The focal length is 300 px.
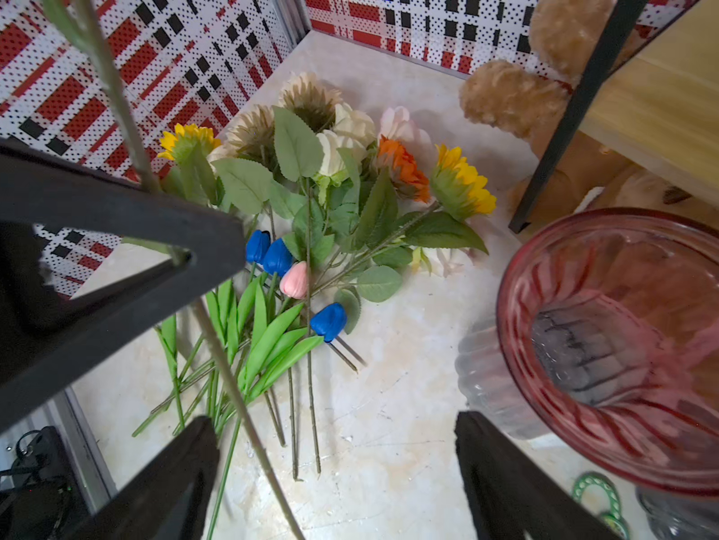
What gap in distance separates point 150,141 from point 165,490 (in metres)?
0.62

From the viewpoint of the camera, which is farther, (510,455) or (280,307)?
(280,307)

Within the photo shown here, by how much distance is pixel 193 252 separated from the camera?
0.278ft

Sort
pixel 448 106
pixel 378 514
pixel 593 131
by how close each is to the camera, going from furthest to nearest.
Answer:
pixel 448 106 → pixel 378 514 → pixel 593 131

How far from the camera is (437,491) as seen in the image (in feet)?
0.97

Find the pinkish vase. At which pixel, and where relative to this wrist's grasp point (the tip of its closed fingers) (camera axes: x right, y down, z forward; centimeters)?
[628, 349], offset (13.7, -1.3, 6.3)

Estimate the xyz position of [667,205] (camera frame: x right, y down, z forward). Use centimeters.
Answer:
(21.7, -4.3, 23.4)

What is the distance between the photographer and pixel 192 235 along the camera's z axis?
83 mm

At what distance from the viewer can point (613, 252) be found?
0.15 meters

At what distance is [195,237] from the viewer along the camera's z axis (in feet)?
0.27

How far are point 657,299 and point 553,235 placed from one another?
56mm

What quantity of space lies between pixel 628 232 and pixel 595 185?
0.19 m

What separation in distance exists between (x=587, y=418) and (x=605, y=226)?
0.243ft

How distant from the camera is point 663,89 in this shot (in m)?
0.20

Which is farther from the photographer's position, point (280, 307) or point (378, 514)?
point (280, 307)

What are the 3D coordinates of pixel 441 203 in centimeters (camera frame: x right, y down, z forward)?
(8.7, -6.7, 33.5)

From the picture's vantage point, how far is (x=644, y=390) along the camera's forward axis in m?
0.15

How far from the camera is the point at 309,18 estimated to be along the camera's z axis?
1.999ft
